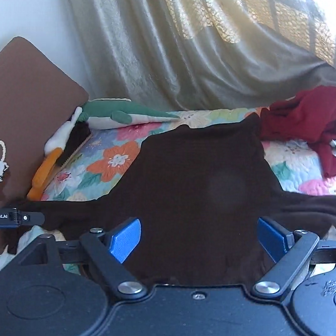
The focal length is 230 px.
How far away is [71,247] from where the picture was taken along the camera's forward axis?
88 mm

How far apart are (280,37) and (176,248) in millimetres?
779

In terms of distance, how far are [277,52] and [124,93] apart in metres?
0.728

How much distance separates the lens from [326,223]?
0.319 meters

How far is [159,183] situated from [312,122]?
39.4cm

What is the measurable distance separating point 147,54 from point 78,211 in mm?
756

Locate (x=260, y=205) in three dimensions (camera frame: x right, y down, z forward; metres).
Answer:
(0.173, 0.070, 0.407)

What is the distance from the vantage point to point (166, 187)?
51.6cm

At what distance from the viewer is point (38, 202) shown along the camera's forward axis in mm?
552

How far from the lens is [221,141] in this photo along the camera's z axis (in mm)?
598

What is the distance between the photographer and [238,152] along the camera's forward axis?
54.7 centimetres

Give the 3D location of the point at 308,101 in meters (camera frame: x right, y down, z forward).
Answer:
(0.348, -0.171, 0.492)

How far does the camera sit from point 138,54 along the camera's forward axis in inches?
38.22

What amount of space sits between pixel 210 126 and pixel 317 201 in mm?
378

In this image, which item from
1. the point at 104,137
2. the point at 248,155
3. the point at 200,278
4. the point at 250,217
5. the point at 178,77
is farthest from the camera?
the point at 178,77

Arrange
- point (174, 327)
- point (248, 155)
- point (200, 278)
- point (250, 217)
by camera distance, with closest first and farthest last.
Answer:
point (174, 327) < point (200, 278) < point (250, 217) < point (248, 155)

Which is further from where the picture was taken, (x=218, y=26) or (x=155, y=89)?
(x=155, y=89)

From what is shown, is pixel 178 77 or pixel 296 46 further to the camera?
pixel 178 77

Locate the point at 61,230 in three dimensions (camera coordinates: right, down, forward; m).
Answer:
(-0.262, 0.148, 0.509)

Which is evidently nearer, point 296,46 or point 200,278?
point 200,278

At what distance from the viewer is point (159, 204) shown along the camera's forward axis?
1.582 feet

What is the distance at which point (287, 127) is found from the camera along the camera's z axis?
0.507 m

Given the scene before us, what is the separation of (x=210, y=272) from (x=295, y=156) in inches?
13.56
